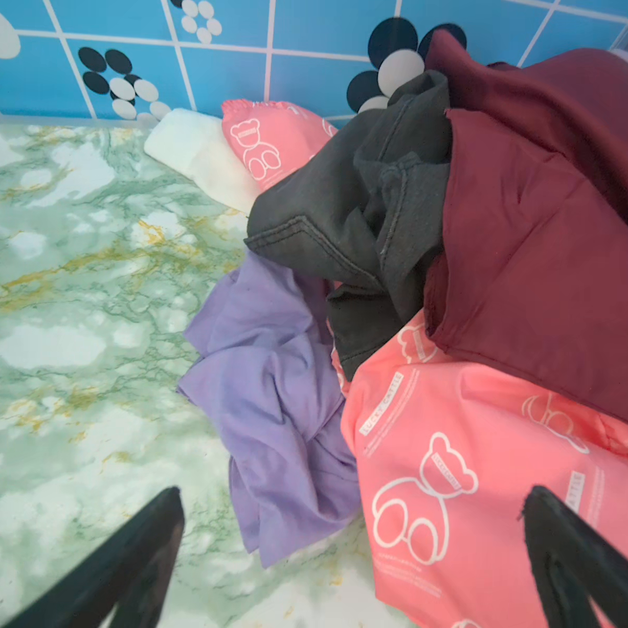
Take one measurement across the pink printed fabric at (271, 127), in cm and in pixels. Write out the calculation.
True size ~ 8.4 cm
Edge pixels: (235, 154), (301, 107)
Size in pixels = sqrt((301 - 235)**2 + (154 - 107)**2) = 81 px
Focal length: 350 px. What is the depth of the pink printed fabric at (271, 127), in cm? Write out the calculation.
Depth = focal length * true size / size in pixels = 350 * 8.4 / 81 = 36.3 cm
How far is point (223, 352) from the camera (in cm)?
27.7
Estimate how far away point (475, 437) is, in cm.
18.8
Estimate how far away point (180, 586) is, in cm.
25.5
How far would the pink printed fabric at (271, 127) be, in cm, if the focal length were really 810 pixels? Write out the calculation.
Depth = focal length * true size / size in pixels = 810 * 8.4 / 81 = 84.0 cm
